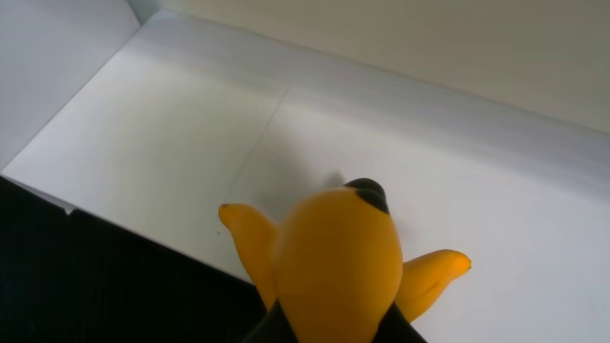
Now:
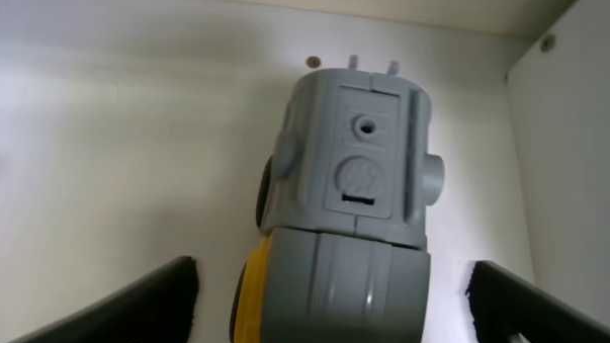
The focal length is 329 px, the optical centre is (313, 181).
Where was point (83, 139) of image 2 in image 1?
[472, 203]
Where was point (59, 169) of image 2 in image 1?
[460, 220]
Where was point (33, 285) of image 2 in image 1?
[459, 297]
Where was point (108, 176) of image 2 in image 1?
[495, 233]
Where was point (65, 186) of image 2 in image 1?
[466, 233]
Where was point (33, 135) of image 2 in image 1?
[439, 193]
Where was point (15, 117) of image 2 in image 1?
[426, 178]
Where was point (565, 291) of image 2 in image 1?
out of view
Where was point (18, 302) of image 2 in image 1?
[451, 306]
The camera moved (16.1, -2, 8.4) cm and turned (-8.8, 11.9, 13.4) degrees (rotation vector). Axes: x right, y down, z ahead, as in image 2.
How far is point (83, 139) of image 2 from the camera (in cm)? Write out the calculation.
Match in image 1: (472, 203)
Lens distortion: small
With the camera's turn undone = (472, 203) rotated by (8.8, -11.9, -13.4) degrees = (391, 125)
Parallax in x = 391 − 83 = 308 px
Pixels from centre = 391 − 313 = 78 px
Depth = (focal length × move right − pixels from centre × move ahead) ÷ parallax = (329 × 16.1 − 78 × 8.4) ÷ 308 = (5296.9 − 655.2) ÷ 308 = 4641.7 ÷ 308 = 15.1 cm
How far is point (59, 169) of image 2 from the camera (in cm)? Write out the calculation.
Match in image 1: (460, 220)
Lens distortion: small
With the camera's turn undone = (460, 220) rotated by (8.8, -11.9, -13.4) degrees = (383, 144)
Parallax in x = 383 − 59 = 324 px
Pixels from centre = 383 − 313 = 70 px
Depth = (focal length × move right − pixels from centre × move ahead) ÷ parallax = (329 × 16.1 − 70 × 8.4) ÷ 324 = (5296.9 − 588) ÷ 324 = 4708.9 ÷ 324 = 14.5 cm
